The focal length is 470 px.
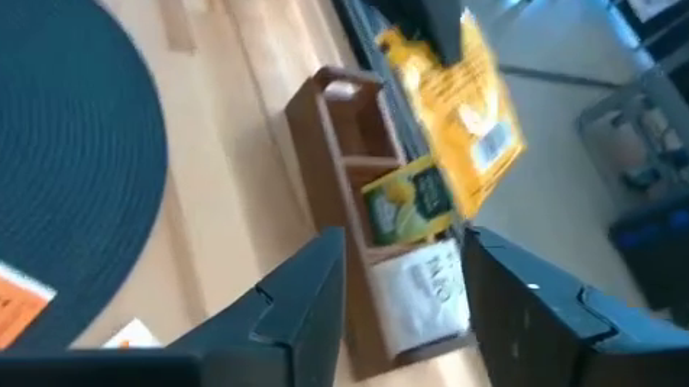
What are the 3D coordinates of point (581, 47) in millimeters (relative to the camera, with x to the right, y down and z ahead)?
(1830, -1129, 3484)

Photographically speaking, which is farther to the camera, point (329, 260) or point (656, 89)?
point (656, 89)

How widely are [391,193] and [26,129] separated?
10.45 inches

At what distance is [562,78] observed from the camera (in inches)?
119.17

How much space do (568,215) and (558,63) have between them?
1282 millimetres

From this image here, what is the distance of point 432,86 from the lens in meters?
0.171

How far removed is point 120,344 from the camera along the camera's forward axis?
0.282 meters

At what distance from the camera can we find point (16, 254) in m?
0.272

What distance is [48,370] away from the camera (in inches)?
1.38

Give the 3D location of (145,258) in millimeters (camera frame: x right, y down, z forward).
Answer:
(-127, 41, 311)

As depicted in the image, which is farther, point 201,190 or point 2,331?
point 201,190

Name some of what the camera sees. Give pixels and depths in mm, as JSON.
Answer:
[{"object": "wooden tray", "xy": [324, 168], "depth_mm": 381}, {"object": "held packet", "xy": [463, 109], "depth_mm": 178}]

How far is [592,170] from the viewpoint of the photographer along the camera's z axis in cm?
269.6

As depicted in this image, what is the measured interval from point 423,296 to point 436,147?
0.694 feet

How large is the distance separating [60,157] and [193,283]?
11.7cm

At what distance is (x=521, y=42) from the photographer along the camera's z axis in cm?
289.3

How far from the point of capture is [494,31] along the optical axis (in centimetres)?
275.6
